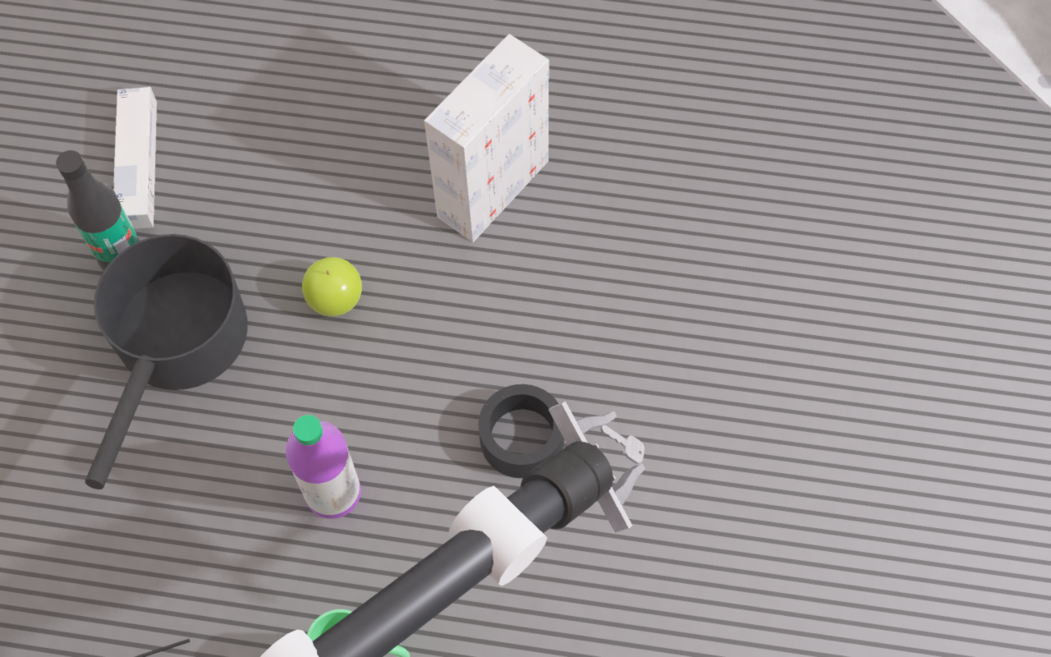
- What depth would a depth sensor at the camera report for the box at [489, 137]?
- Roughly 1.75 metres.
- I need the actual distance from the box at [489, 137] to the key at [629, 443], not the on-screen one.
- Roughly 0.47 metres.
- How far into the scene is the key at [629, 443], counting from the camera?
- Roughly 1.46 metres.
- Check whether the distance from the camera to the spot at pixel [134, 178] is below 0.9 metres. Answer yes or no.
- No.
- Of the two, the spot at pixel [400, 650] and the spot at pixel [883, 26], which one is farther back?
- The spot at pixel [883, 26].
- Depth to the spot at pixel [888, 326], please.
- Roughly 1.86 metres.
